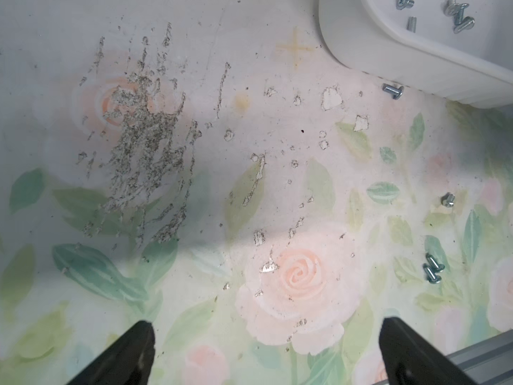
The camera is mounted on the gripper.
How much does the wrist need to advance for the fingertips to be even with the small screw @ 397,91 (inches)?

6.7 inches or so.

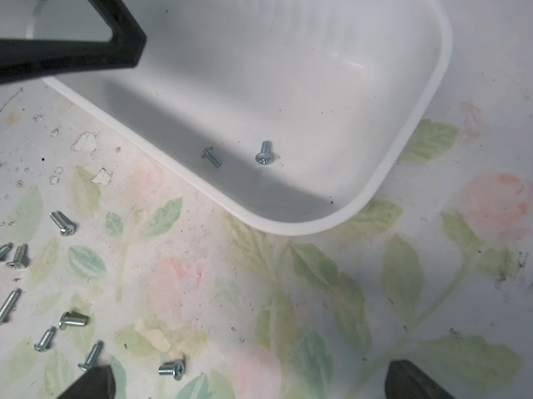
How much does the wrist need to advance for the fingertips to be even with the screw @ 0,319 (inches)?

3.7 inches or so.

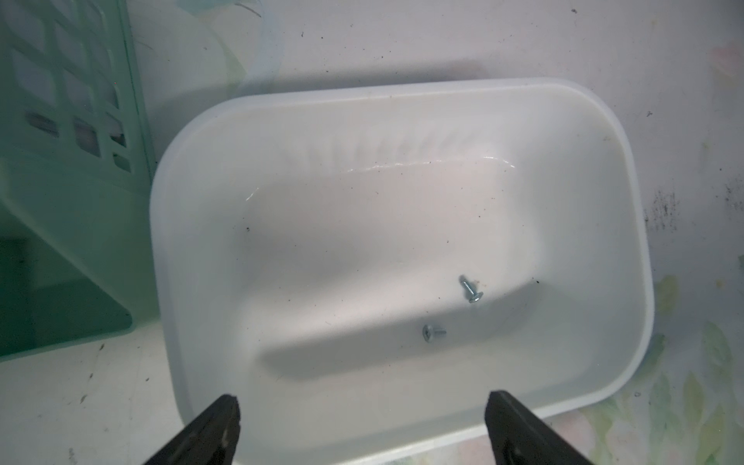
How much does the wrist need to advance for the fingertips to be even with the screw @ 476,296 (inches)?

3.8 inches or so.

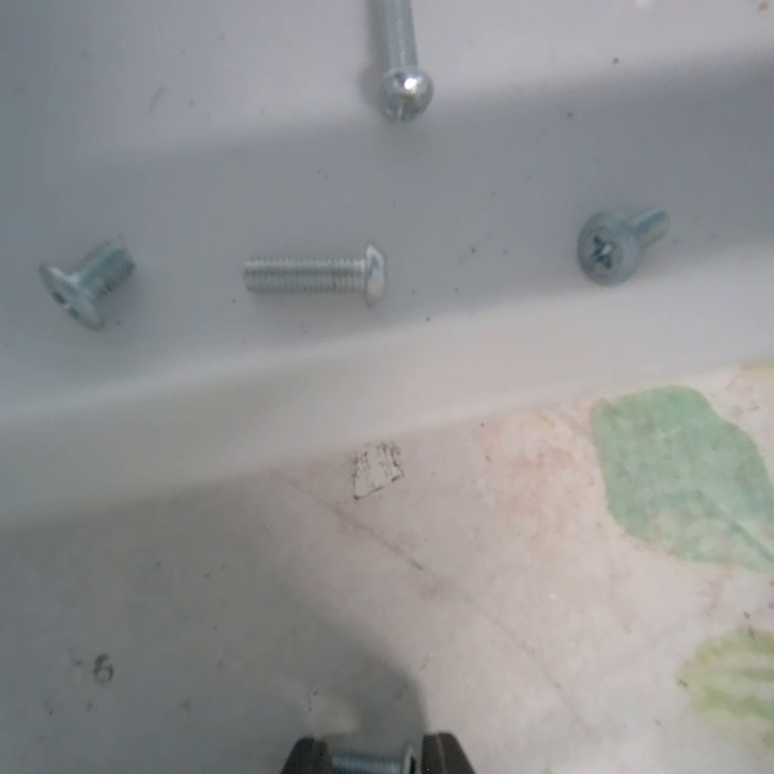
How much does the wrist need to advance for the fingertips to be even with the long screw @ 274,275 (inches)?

1.1 inches or so.

